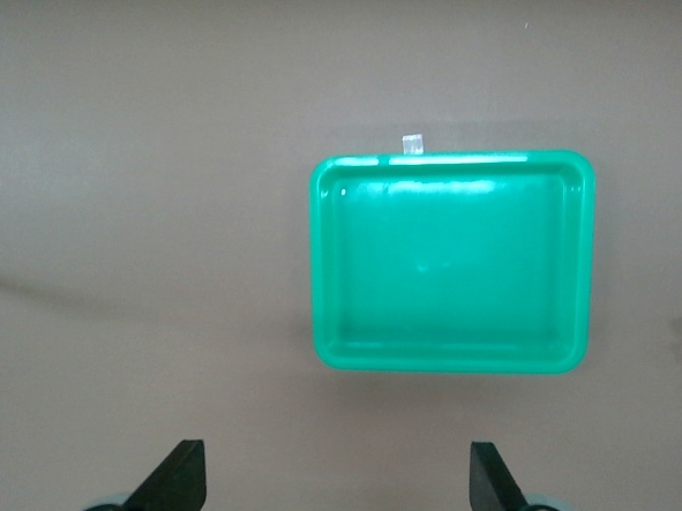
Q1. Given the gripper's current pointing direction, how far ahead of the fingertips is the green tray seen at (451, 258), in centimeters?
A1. 40.6 centimeters

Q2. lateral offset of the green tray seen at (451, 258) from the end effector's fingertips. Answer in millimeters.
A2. right: 116 millimeters

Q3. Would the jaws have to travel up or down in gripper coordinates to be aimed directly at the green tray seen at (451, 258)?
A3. up

